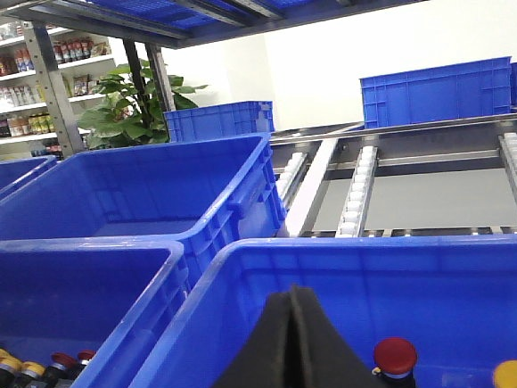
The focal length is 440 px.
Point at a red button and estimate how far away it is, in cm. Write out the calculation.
Location: (395, 352)
Edges: (373, 355), (416, 355)
Span in the image = 416 - 373 = 43 px
Physical span ≈ 3.7 cm
Depth = focal length * physical span / span in the image = 440 * 3.7 / 43 = 37.9 cm
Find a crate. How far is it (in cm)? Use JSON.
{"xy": [468, 89], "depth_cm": 131.4}
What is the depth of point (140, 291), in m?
0.53
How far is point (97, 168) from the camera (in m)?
0.88
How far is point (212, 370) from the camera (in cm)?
40.3
